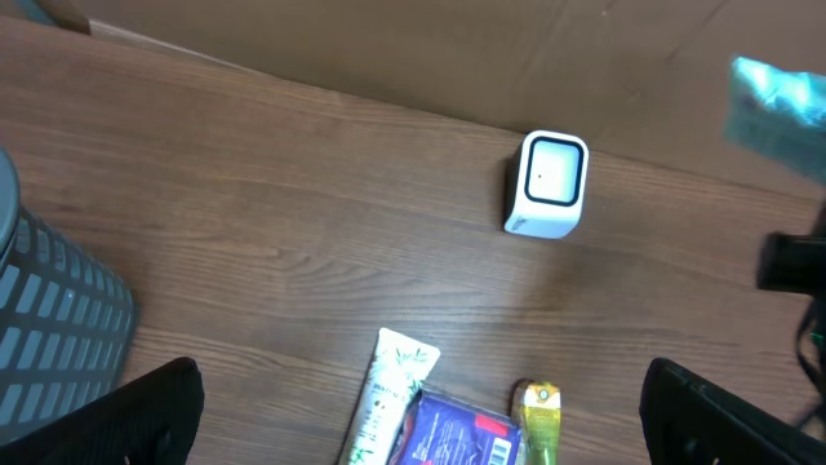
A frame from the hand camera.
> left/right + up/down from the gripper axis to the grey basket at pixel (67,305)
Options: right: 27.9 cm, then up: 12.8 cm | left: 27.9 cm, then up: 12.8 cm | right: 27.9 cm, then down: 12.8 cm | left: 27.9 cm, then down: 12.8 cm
left: 27.9 cm, then down: 12.8 cm
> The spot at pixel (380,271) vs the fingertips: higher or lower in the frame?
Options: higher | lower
higher
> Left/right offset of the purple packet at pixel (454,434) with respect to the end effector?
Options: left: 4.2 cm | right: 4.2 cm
right: 4.2 cm
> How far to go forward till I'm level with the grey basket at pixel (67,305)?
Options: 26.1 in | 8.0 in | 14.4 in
8.0 in
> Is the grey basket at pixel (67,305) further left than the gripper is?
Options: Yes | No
Yes
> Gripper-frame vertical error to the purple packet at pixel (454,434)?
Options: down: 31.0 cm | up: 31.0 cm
down: 31.0 cm
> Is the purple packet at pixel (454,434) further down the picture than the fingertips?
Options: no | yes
yes
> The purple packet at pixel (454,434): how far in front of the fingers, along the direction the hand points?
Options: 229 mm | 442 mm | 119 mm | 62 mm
229 mm
